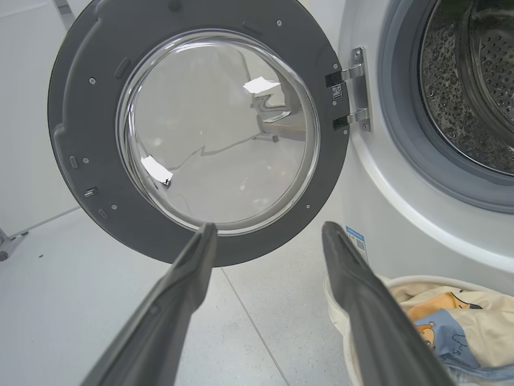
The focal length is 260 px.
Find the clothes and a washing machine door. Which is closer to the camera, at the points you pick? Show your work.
Clothes: at (469, 326), depth ≈ 30.2 cm
Washing machine door: at (89, 133), depth ≈ 34.6 cm
Comparison: 30.2 < 34.6
Closer to the camera: clothes
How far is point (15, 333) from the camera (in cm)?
92.0
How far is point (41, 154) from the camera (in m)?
1.640
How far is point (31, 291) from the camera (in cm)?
115.6
